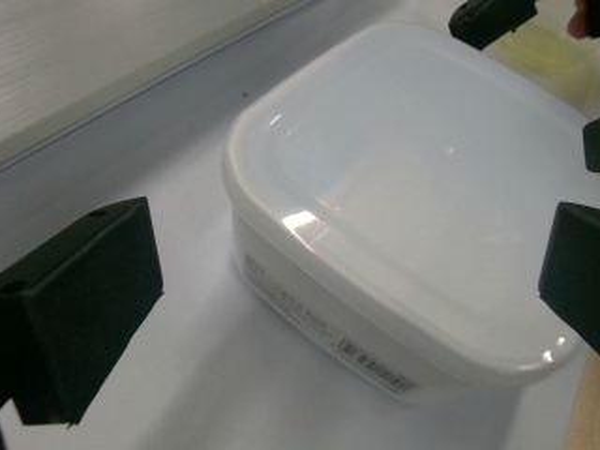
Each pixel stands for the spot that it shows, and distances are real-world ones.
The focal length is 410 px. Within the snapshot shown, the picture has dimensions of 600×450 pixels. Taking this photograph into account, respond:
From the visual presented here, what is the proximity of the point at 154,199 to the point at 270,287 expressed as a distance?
0.225 feet

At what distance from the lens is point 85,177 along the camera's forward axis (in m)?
0.179

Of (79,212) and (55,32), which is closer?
(79,212)

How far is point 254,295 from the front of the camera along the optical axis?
0.162 metres

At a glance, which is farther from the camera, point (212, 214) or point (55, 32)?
point (55, 32)

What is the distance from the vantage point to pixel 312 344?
0.507 ft

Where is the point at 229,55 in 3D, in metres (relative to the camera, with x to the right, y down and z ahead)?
(-0.040, -0.098, 0.237)

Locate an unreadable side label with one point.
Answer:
(329,332)

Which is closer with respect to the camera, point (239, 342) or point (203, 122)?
point (239, 342)

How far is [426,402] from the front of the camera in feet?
0.483

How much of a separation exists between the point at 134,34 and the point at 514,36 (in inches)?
10.11

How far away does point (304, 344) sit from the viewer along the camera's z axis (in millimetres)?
154

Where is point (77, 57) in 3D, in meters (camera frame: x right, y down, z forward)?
(-0.105, -0.079, 0.197)

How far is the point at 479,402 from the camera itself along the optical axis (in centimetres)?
15.2

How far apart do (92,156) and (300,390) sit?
5.29 inches

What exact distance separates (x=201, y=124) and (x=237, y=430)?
0.459 feet

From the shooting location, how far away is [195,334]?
150 millimetres

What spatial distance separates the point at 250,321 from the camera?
0.511ft
